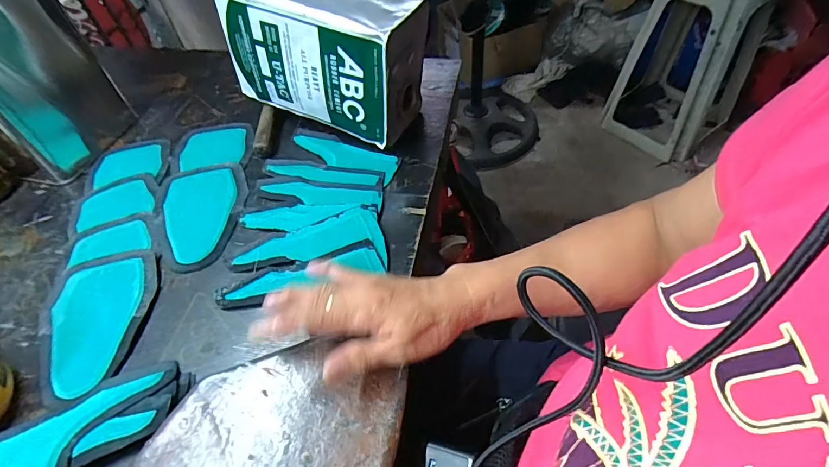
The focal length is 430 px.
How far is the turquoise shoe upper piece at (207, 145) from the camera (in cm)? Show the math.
Edge pixels: (174, 153), (251, 142)
Physical size ≈ 10.5 cm
Apparent size = √((251 − 174)² + (153 − 142)²) = 78 px
Distance from the camera = focal length × physical size ÷ apparent size = 430 × 10.5 ÷ 78 = 57.9 cm
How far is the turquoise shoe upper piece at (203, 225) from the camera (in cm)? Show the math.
Edge pixels: (200, 168), (200, 269)
Physical size ≈ 11.8 cm
Apparent size = 269 − 168 = 101 px
Distance from the camera = focal length × physical size ÷ apparent size = 430 × 11.8 ÷ 101 = 50.2 cm
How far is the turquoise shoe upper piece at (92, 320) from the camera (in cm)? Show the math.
Edge pixels: (123, 253), (49, 406)
Physical size ≈ 16.4 cm
Apparent size = √((123 − 49)² + (406 − 253)²) = 170 px
Distance from the camera = focal length × physical size ÷ apparent size = 430 × 16.4 ÷ 170 = 41.5 cm
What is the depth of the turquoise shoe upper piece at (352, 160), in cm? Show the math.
Edge pixels: (292, 136), (395, 172)
Physical size ≈ 14.2 cm
Apparent size = √((395 − 292)² + (172 − 136)²) = 109 px
Distance from the camera = focal length × physical size ÷ apparent size = 430 × 14.2 ÷ 109 = 56.0 cm
